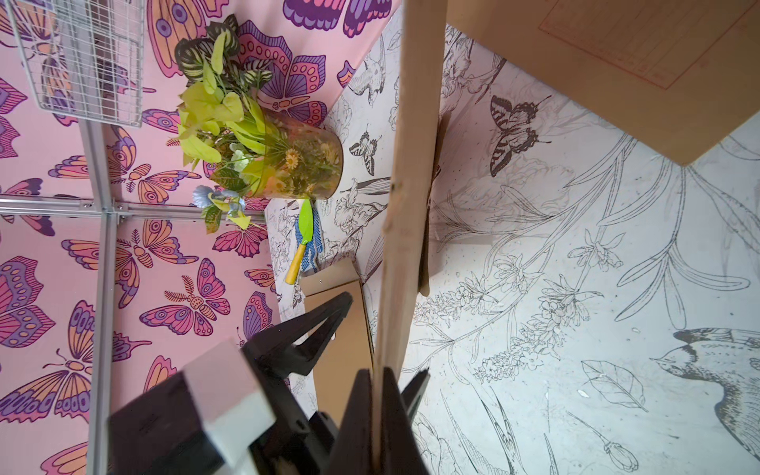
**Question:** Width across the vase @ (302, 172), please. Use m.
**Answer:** Approx. 0.151 meters.

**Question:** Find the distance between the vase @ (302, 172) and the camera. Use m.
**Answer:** Approx. 0.511 meters.

